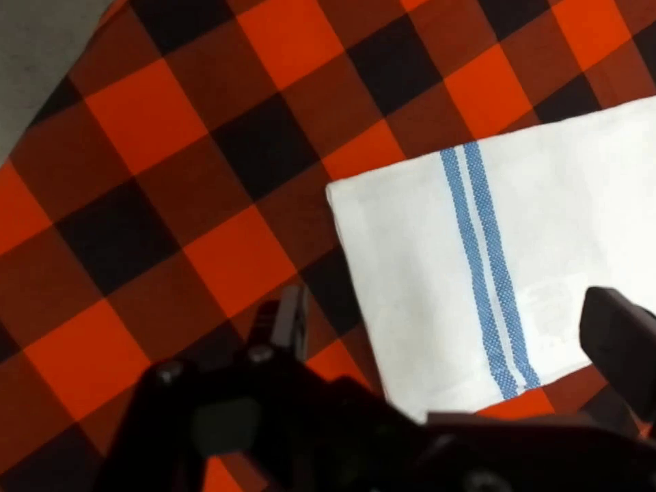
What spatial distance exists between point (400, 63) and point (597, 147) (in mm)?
127

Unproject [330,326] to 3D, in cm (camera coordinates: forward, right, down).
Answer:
(26.1, 0.1, 4.2)

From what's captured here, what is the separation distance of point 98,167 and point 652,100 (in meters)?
0.31

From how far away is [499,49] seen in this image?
276mm

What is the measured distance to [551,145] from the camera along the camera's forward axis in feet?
0.92

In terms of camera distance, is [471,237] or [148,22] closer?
[148,22]

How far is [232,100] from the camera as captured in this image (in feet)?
0.82

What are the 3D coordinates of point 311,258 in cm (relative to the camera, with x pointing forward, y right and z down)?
(25.8, -0.8, 0.7)

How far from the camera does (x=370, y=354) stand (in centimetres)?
26.6

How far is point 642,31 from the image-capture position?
29.4cm

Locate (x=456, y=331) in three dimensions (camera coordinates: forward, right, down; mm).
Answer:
(273, 71, 47)

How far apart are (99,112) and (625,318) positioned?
22.9cm

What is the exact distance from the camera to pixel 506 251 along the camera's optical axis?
0.908ft

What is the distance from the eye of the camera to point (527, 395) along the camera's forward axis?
28.4 centimetres

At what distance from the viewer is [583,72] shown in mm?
287

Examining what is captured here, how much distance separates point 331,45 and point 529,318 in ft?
0.61

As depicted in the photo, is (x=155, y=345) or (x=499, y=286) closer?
(x=155, y=345)

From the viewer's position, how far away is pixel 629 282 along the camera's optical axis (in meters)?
0.29

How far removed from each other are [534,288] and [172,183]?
20.3cm

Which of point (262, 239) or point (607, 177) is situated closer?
point (262, 239)

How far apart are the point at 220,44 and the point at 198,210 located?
82 mm
